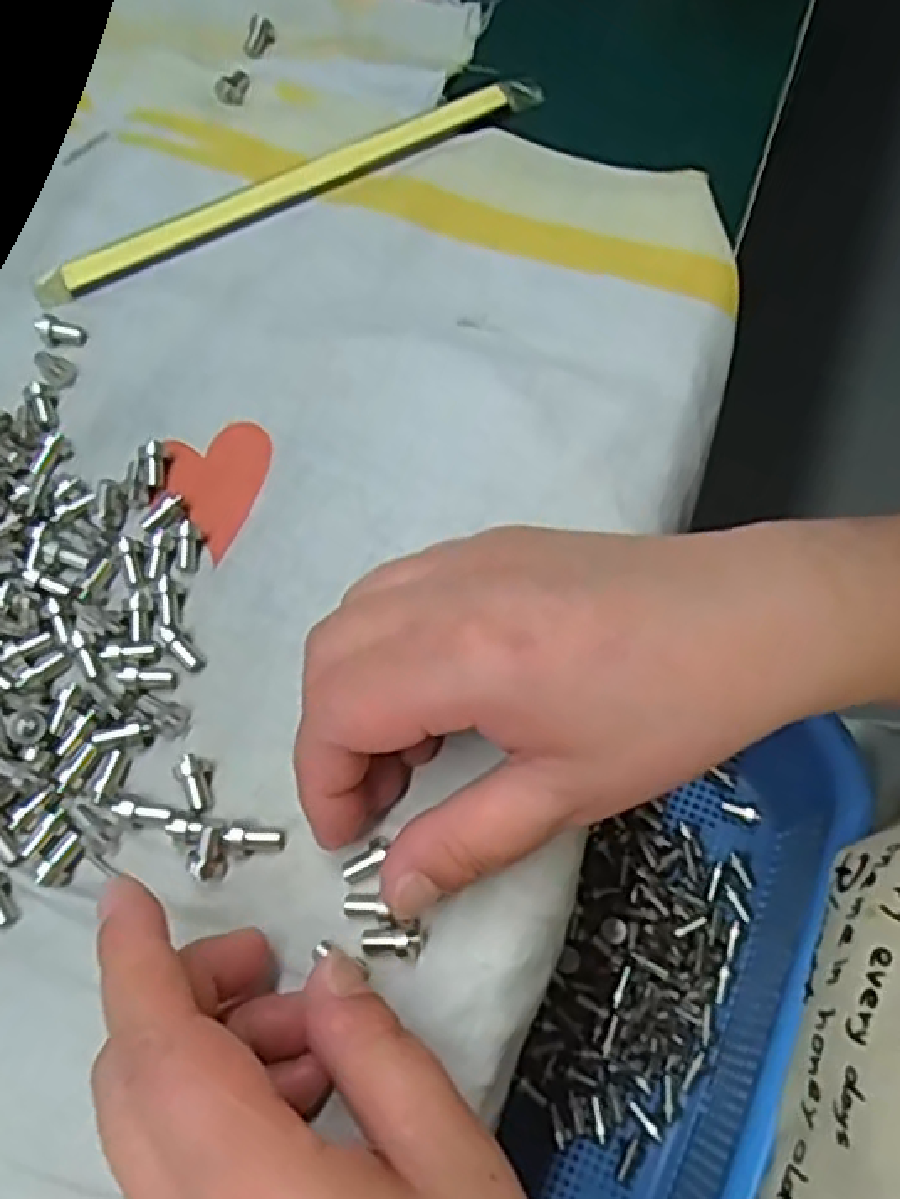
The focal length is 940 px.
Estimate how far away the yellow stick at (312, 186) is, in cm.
34.4
